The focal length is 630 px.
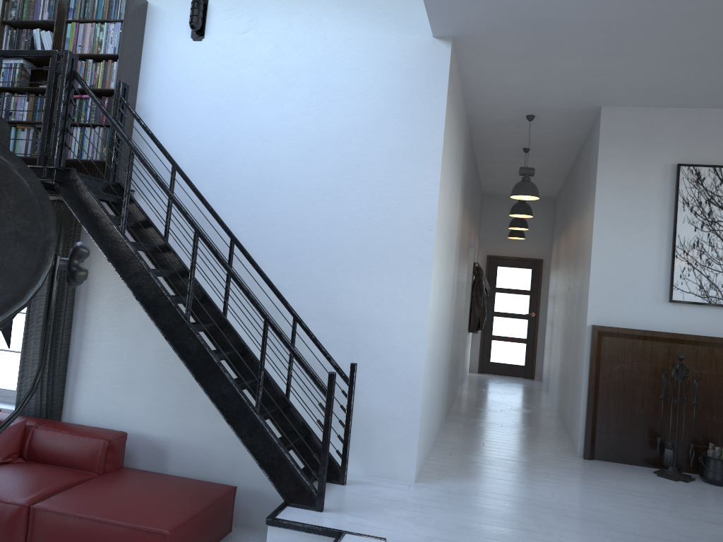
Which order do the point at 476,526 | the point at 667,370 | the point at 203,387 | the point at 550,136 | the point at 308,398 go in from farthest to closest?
the point at 550,136 → the point at 667,370 → the point at 308,398 → the point at 203,387 → the point at 476,526

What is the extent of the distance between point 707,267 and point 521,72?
2.45 meters

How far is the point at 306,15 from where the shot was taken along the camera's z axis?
5.00 metres

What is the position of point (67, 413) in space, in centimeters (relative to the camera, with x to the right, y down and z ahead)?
(-243, 138, 517)

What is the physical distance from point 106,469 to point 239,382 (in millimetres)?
1427

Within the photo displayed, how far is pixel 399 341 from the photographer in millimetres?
4614

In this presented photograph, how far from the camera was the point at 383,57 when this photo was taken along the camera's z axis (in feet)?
15.8

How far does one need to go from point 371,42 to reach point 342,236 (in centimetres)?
153

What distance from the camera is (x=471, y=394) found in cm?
886

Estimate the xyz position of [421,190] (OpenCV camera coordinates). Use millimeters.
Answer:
(451, -417, 4675)

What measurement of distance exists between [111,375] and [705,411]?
5.13 meters

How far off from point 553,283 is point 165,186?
7.54 metres

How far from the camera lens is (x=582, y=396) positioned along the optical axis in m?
5.81

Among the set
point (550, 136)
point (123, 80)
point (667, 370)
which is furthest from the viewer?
point (550, 136)

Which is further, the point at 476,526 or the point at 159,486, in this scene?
the point at 159,486

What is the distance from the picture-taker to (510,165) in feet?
29.5

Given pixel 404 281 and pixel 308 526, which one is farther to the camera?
pixel 404 281

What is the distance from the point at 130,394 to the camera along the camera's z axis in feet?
16.6

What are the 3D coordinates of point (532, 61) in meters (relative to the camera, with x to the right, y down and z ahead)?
(1.37, -1.49, 5.04)

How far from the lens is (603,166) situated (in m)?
5.94

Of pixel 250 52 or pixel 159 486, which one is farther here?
pixel 250 52

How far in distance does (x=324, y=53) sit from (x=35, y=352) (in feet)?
11.2

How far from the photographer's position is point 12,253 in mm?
852
